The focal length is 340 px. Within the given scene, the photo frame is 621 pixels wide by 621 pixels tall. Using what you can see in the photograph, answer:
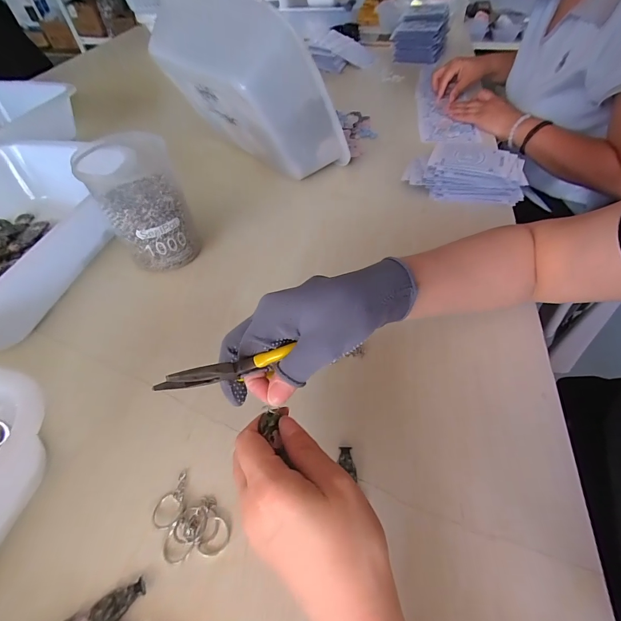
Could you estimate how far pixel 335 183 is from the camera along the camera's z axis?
0.539 meters

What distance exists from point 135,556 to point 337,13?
1406 millimetres

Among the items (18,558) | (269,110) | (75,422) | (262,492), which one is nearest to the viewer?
(262,492)

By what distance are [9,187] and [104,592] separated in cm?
57.8

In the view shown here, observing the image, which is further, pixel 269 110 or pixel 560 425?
pixel 269 110

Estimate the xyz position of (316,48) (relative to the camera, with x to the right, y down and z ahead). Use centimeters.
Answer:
(1.9, -72.0, 91.7)

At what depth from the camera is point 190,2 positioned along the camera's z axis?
0.482 m

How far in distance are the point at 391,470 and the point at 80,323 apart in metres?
0.366

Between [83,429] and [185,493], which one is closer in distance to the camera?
[185,493]

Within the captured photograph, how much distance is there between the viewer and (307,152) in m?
0.507

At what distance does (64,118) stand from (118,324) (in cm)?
53.0

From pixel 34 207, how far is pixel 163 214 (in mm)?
322

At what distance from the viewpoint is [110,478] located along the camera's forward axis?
28.8cm

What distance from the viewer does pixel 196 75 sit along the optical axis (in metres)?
0.470

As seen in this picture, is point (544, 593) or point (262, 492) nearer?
point (262, 492)

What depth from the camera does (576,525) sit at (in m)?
0.240

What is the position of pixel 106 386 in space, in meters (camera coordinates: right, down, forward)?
(-0.196, 0.072, 0.333)

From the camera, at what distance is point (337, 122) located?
48.9 centimetres

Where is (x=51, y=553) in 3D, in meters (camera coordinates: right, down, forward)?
(-0.190, 0.179, 0.259)

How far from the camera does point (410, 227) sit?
478 millimetres

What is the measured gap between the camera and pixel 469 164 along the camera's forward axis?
0.493m

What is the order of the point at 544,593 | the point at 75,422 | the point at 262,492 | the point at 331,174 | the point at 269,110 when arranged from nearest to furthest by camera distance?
the point at 262,492
the point at 544,593
the point at 75,422
the point at 269,110
the point at 331,174

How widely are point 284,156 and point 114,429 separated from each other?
0.409 meters
